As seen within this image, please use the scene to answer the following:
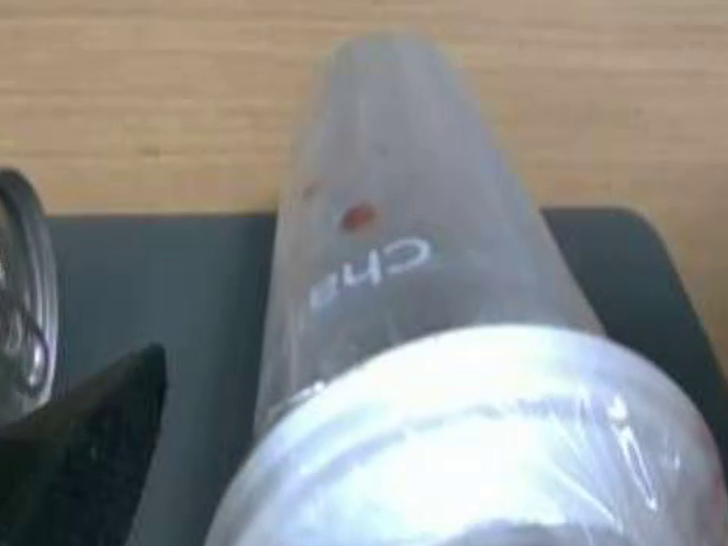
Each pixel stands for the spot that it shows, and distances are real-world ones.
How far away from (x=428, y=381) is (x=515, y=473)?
1.4cm

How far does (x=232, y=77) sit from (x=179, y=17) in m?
0.039

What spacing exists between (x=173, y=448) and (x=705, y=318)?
6.76 inches

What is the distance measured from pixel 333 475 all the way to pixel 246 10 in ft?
0.831

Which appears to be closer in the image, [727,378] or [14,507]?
[14,507]

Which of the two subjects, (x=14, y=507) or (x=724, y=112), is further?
(x=724, y=112)

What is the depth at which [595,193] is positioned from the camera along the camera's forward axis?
27.5cm

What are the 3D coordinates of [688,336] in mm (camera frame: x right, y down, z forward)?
(102, 15, 229)

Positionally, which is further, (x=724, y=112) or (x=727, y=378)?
(x=724, y=112)

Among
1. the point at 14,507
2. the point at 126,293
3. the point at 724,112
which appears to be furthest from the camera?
the point at 724,112

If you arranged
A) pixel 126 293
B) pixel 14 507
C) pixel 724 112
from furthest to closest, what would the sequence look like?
1. pixel 724 112
2. pixel 126 293
3. pixel 14 507

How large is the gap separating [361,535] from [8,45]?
253mm

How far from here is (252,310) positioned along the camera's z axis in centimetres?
22.1

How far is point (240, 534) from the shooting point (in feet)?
0.342

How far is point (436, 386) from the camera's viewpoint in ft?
0.322

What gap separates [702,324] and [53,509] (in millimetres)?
215

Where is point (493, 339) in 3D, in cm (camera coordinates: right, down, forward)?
(1.7, 0.7, 9.8)

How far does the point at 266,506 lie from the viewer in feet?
0.336

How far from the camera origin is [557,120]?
29.9 centimetres

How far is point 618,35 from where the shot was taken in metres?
0.348

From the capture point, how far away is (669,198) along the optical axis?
0.280m

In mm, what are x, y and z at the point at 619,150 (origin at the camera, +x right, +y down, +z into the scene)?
(101, -36, 293)

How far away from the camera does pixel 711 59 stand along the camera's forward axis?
1.138 ft
